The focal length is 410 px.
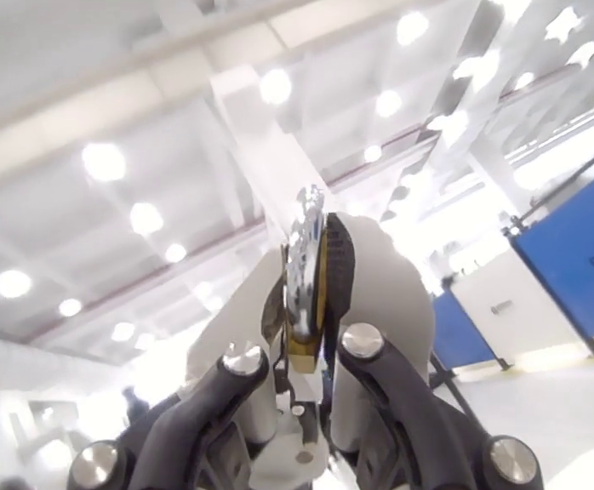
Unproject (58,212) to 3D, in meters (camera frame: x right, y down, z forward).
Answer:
(-2.367, -0.334, 4.120)

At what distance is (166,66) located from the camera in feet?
10.599

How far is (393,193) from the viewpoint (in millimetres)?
6808

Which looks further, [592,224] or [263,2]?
[263,2]

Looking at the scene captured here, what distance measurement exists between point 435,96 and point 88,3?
419.2 centimetres

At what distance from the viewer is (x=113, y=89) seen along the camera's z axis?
317.2 centimetres

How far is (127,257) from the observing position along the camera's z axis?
5.297 meters

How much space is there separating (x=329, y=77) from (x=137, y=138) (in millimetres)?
2033

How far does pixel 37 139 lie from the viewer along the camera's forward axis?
3.047 m

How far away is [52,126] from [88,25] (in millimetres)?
798

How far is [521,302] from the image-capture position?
3.256 m

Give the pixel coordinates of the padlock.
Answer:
[301, 279]

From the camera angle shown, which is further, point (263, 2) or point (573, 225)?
point (263, 2)

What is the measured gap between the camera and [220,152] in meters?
4.491

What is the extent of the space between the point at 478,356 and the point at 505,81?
11.816 feet

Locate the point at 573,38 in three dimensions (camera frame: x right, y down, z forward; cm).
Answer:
(369.8, -278.8, 518.7)

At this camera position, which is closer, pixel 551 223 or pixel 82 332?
pixel 551 223

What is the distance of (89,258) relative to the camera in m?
4.970
